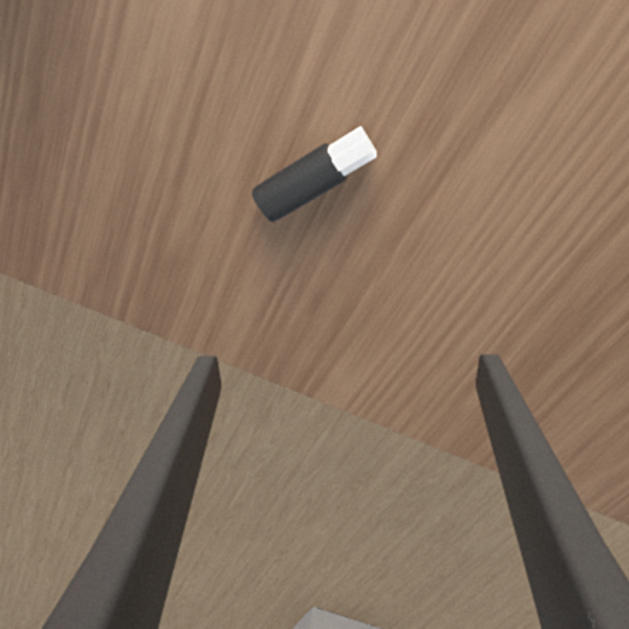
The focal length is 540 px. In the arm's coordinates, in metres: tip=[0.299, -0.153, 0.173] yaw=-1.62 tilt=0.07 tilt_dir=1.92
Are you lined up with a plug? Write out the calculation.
Plug: pixel (313, 175)
Spot straight below the gripper: (367, 169)
Gap right in the picture ≈ -0.021 m
Gap up in the picture ≈ 0.002 m
Picture right, in the arm's axes = (cos(yaw), sin(yaw)) = (cos(-1.62), sin(-1.62)) = (-0.049, -0.999)
Picture up, in the arm's axes = (-sin(yaw), cos(yaw)) = (0.999, -0.049)
Move = gap right × picture right + gap up × picture up = -0.021 × (-0.049, -0.999) + 0.002 × (0.999, -0.049) = (0.003, 0.021) m
New position = tip + move = (0.299, -0.153) + (0.003, 0.021) = (0.302, -0.132) m
Length of the move = √(0.003² + 0.021²) = 0.021 m
Lined up (within 0.02 m)? 0.021 ≥ 0.02, so no
